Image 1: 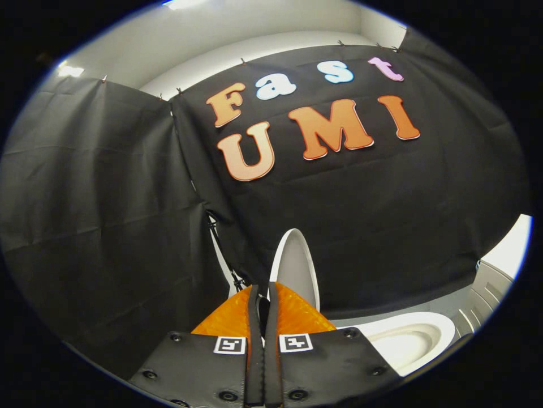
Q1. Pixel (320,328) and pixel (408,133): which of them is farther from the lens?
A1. pixel (408,133)

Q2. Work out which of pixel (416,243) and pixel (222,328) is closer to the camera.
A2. pixel (222,328)

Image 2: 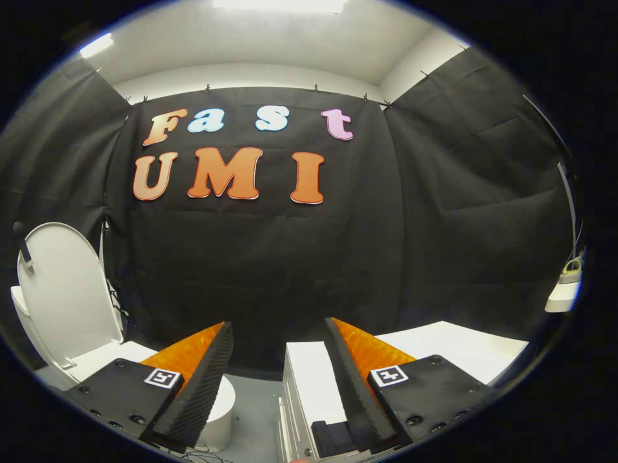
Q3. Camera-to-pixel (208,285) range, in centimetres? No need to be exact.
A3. 66 centimeters

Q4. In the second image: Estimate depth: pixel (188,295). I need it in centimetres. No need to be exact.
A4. 65 centimeters

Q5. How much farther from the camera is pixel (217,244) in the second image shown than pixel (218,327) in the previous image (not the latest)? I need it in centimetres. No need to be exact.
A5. 61 centimeters

